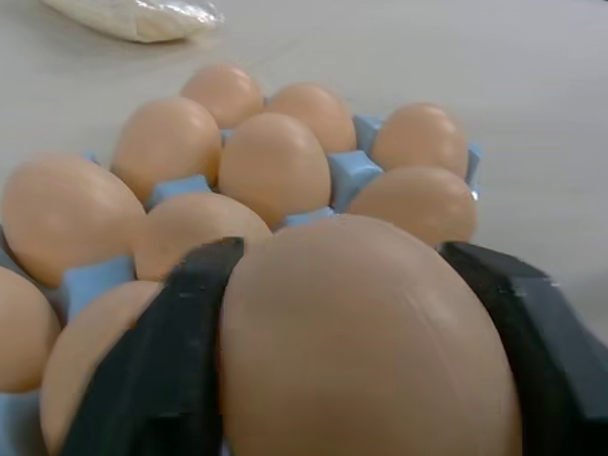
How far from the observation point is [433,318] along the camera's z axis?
0.066 meters

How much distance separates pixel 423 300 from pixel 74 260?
4.88 inches

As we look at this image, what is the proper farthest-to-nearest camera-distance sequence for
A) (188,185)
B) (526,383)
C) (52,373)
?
(188,185) → (52,373) → (526,383)

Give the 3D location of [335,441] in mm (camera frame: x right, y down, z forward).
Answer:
(4, 25, 61)

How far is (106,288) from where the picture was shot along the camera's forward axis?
154mm

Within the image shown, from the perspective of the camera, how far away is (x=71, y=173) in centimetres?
16.8

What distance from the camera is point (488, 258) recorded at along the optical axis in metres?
0.083

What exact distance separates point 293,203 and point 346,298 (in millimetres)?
125

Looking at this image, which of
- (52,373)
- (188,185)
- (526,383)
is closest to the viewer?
(526,383)

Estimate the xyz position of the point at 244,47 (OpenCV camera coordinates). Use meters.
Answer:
(-0.046, -0.139, 0.406)

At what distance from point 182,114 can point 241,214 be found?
0.061 metres

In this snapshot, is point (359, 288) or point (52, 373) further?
point (52, 373)

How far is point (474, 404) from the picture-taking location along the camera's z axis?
62mm

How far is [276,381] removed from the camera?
0.065 meters

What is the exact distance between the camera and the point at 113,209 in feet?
0.544

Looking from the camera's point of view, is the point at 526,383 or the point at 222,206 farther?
the point at 222,206

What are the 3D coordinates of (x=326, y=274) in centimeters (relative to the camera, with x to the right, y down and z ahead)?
(0.3, 0.6, 7.1)

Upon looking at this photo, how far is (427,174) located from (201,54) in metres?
0.263

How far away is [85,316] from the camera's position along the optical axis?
0.125 m

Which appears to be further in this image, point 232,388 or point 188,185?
point 188,185

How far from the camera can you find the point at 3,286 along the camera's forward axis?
0.459ft
